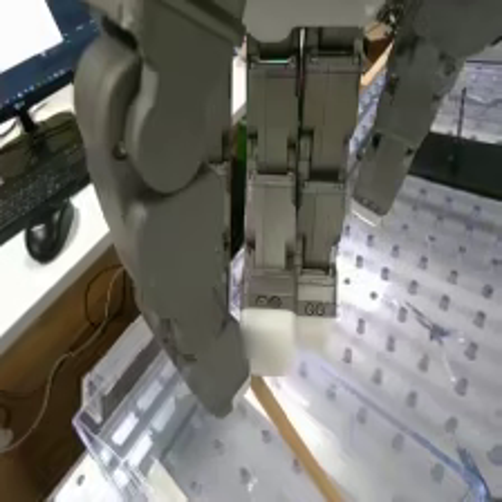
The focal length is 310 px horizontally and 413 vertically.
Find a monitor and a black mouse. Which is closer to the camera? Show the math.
Monitor: at (43, 43), depth ≈ 68.3 cm
Black mouse: at (45, 236), depth ≈ 49.1 cm
Depths: 49.1 < 68.3
Closer: black mouse
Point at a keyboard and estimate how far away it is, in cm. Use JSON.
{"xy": [59, 175], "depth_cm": 61.8}
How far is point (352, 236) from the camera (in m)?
0.319
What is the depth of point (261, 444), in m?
0.220
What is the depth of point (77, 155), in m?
0.654
